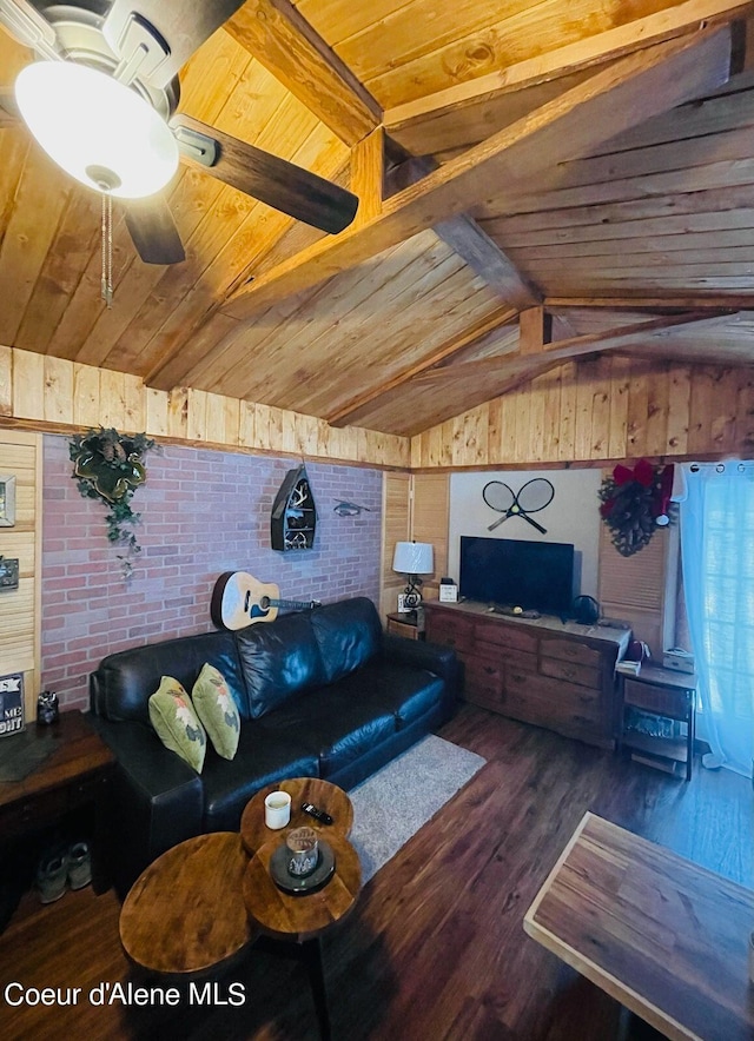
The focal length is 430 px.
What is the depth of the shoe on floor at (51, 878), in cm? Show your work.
Edge pixels: (54, 851), (55, 901)
True span ≈ 21.8 cm
Span in the image = sqrt((55 - 54)^2 + (901 - 851)^2) = 50 px
Distance from the camera = focal length * true span / span in the image = 430 * 21.8 / 50 = 187.5 cm
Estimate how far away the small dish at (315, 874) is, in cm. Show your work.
Edge pixels: (269, 868), (335, 868)
True span ≈ 21.8 cm
Span in the image = 335 - 269 = 66 px
Distance from the camera = focal length * true span / span in the image = 430 * 21.8 / 66 = 142.0 cm
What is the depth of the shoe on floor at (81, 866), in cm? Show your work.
Edge pixels: (79, 842), (79, 890)
True span ≈ 21.9 cm
Span in the image = 890 - 842 = 48 px
Distance from the camera = focal length * true span / span in the image = 430 * 21.9 / 48 = 196.2 cm
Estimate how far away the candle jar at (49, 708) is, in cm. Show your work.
Edge pixels: (48, 690), (47, 726)
True span ≈ 17.7 cm
Span in the image = sqrt((48 - 47)^2 + (726 - 690)^2) = 36 px
Distance from the camera = focal length * true span / span in the image = 430 * 17.7 / 36 = 211.4 cm
